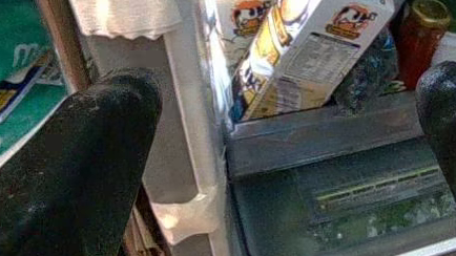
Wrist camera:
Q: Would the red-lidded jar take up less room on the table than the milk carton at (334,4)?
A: yes
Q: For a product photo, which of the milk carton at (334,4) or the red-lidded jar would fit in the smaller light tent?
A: the red-lidded jar
